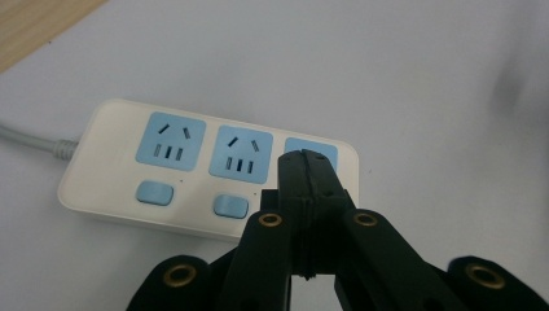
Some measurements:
**Question:** Measure the blue switch near (154, 192) for me, longest side. Roughly is fine.
**Answer:** 0.02 metres end to end.

**Question:** Looking at this photo, what's the depth of the blue switch near (154, 192)? Roughly is fine.
**Answer:** About 0.15 metres from the camera.

